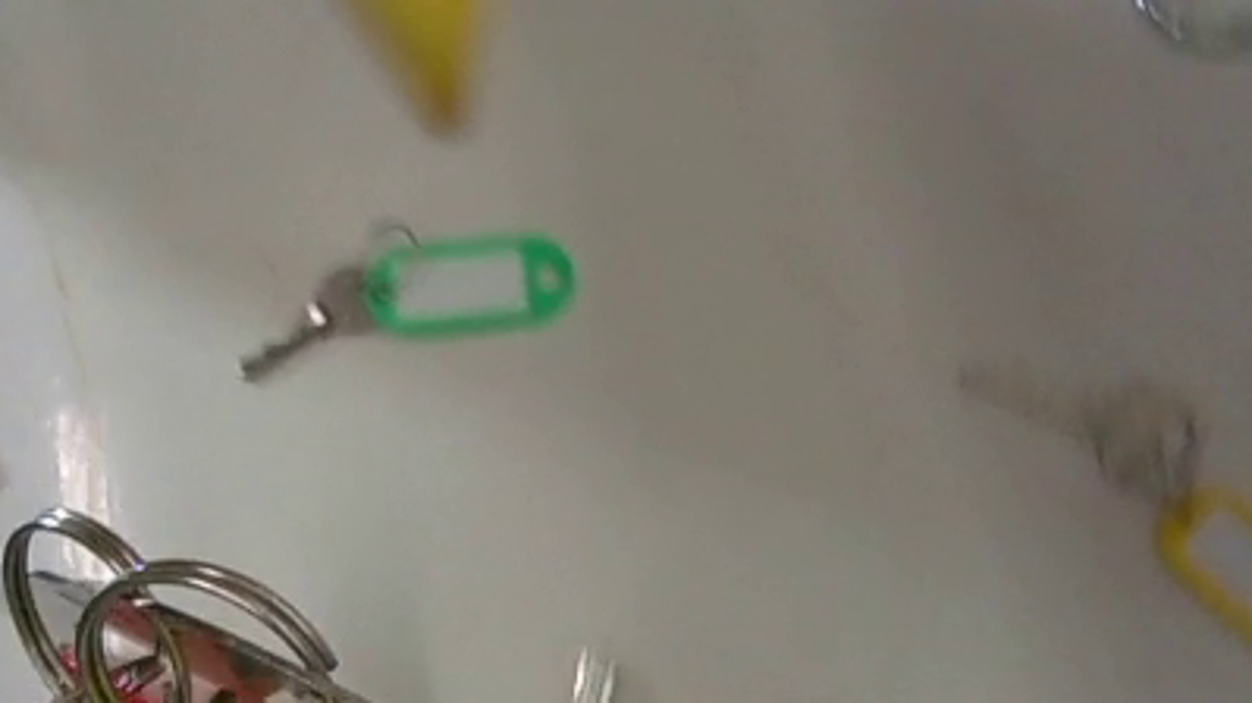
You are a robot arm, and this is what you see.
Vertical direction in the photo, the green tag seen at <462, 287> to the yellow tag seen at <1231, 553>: down.
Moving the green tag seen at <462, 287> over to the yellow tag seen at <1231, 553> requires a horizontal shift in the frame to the right.
